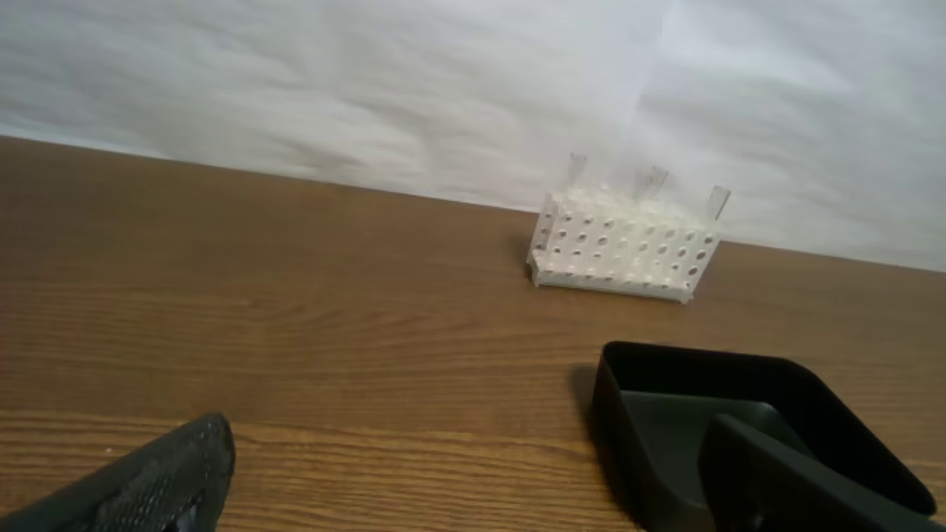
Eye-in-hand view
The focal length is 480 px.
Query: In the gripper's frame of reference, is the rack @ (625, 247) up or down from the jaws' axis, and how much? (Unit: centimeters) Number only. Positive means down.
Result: 12.0
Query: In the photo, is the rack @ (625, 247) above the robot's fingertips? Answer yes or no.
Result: yes
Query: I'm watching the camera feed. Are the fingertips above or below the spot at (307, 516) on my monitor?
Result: above
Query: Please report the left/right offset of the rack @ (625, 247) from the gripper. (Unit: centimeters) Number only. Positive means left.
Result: -15.2
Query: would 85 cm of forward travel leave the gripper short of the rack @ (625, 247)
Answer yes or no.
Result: no
